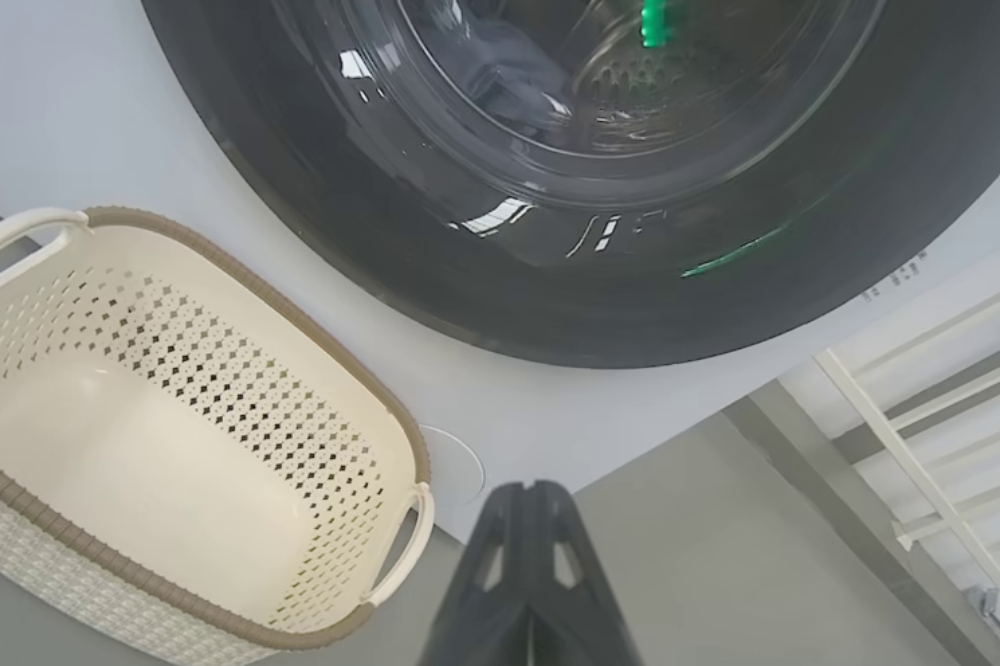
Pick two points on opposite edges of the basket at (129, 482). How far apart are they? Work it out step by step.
Physical span: about 22.9 cm
Edge pixels: (43, 598), (273, 291)
Span in pixels = sqrt((273 - 43)^2 + (598 - 291)^2) = 384 px
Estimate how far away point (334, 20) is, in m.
0.355
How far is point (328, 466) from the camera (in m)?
0.523
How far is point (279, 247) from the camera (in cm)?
44.2
